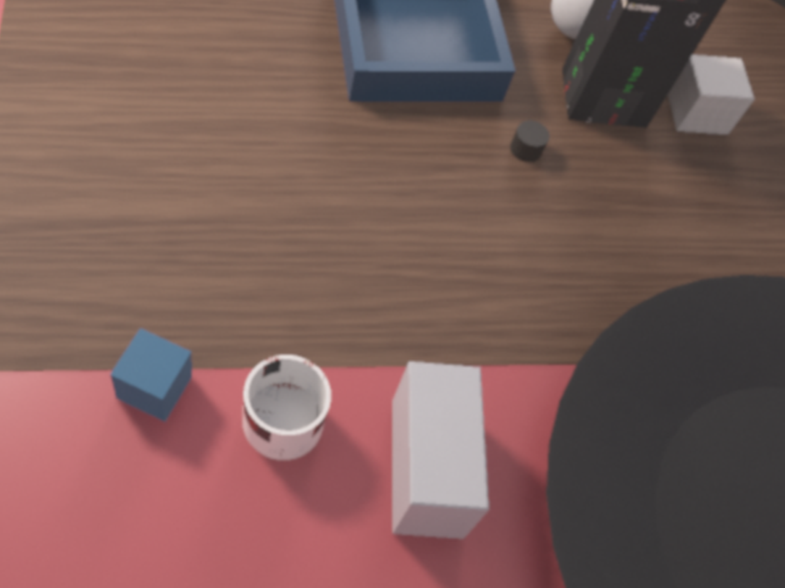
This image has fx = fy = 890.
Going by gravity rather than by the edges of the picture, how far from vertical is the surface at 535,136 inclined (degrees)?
~89 degrees
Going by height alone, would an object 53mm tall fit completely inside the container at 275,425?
No
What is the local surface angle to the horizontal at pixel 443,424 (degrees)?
~0 degrees
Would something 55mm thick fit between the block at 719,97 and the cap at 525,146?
Yes
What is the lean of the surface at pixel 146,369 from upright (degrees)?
~90 degrees
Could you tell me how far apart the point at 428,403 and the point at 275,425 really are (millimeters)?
~72mm
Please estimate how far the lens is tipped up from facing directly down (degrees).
~32 degrees
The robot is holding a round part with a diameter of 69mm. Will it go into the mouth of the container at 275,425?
No
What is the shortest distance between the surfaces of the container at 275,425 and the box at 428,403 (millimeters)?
~32mm
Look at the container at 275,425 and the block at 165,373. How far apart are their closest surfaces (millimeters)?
~29mm
